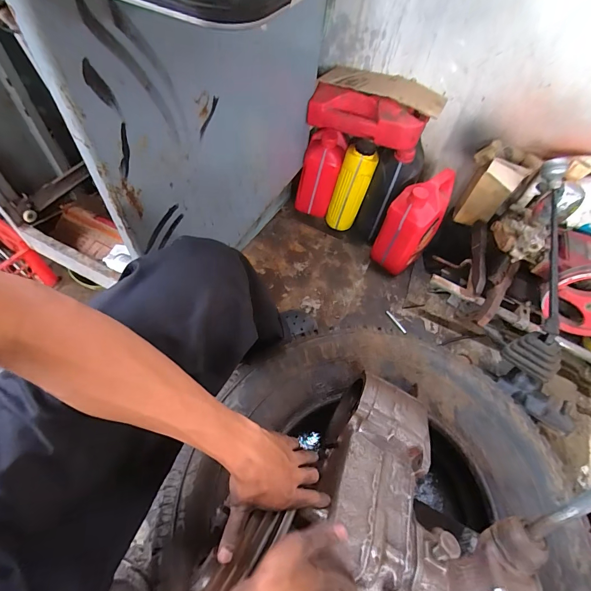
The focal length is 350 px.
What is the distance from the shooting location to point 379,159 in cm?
96.2

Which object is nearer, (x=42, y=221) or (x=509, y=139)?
(x=42, y=221)

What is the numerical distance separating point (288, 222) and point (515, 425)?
2.651ft

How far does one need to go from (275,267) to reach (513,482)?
29.29 inches

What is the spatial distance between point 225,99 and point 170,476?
0.641 meters

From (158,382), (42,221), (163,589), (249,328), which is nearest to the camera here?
(158,382)

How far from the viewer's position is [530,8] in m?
0.726

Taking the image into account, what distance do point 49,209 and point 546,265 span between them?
112.1 cm

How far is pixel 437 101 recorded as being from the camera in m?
0.861

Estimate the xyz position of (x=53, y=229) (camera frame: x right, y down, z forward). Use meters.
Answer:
(-0.562, -0.153, 0.810)

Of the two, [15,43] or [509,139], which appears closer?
[15,43]

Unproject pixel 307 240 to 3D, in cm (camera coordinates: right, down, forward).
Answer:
(3.7, -17.5, 110.4)

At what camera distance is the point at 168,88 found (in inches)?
17.62

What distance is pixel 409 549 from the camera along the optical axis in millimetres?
442

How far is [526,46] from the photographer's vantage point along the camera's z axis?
0.757m

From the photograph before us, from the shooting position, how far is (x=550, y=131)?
2.729 feet

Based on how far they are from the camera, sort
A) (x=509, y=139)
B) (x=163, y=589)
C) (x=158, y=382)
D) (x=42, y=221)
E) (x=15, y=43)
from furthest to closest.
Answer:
(x=509, y=139) → (x=42, y=221) → (x=15, y=43) → (x=163, y=589) → (x=158, y=382)

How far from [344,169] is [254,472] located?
33.13 inches

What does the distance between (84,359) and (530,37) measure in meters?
1.023

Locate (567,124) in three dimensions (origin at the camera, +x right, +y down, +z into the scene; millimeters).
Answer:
(628, -395, 803)

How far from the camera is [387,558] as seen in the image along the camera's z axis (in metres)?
0.426

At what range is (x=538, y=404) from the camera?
0.730 m
